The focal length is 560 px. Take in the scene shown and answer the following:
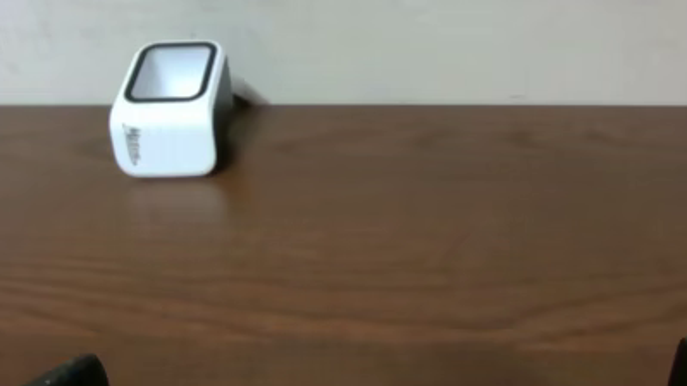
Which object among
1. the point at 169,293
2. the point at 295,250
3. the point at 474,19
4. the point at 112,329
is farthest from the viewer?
the point at 474,19

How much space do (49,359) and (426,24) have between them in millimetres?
427

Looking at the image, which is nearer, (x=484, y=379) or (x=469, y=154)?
(x=484, y=379)

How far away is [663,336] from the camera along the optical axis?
0.30 metres

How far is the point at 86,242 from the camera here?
1.380 ft

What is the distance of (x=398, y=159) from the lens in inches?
19.58

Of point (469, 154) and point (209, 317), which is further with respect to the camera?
point (469, 154)

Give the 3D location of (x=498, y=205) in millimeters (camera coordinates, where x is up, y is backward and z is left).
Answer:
(-10, -422, -119)

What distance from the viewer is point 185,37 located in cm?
59.4

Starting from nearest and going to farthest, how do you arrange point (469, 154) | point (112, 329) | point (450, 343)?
point (450, 343) < point (112, 329) < point (469, 154)

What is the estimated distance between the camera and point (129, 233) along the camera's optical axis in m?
0.43

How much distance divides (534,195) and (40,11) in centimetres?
53.2

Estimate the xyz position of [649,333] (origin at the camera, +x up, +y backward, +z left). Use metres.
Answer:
(-0.079, -0.304, -0.173)

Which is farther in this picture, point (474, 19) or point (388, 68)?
point (388, 68)

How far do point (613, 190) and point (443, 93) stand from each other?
0.712 ft

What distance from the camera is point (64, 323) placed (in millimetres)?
349

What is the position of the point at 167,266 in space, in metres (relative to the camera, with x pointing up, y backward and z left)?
(-0.050, -0.390, 0.119)

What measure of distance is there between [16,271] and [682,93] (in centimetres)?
61.4

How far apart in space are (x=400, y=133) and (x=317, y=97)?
116mm

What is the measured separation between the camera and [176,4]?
1.892 ft

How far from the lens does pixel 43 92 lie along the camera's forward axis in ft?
2.14

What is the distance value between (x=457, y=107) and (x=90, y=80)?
1.327 feet

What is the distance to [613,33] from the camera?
1.740 ft
